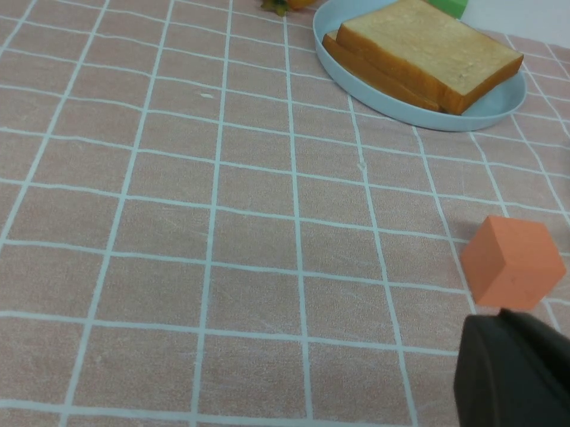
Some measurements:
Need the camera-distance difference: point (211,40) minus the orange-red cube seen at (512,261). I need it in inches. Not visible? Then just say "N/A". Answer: 7.8
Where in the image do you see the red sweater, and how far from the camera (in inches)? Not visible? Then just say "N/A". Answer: N/A
